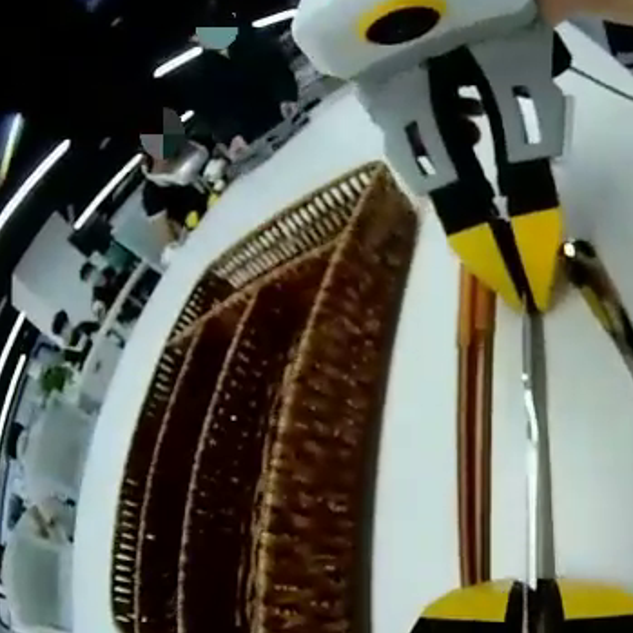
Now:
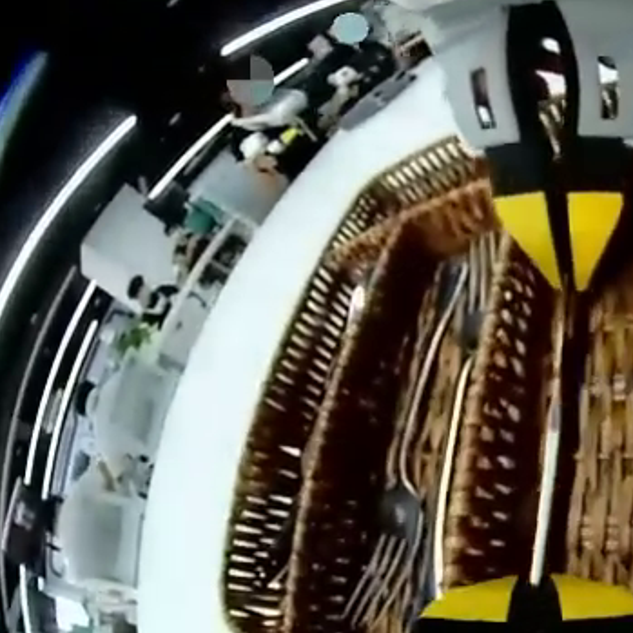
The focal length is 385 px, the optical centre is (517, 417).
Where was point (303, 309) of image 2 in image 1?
[153, 389]
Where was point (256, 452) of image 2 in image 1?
[126, 500]
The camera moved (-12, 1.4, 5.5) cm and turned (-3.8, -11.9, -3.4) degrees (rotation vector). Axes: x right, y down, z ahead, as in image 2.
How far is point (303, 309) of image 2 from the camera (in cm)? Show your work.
In image 1: (153, 389)
Lens distortion: too large to triangulate
Estimated depth ≈ 22.4 cm
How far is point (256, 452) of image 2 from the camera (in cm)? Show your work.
In image 1: (126, 500)
Lens distortion: too large to triangulate
Estimated depth ≈ 19.0 cm
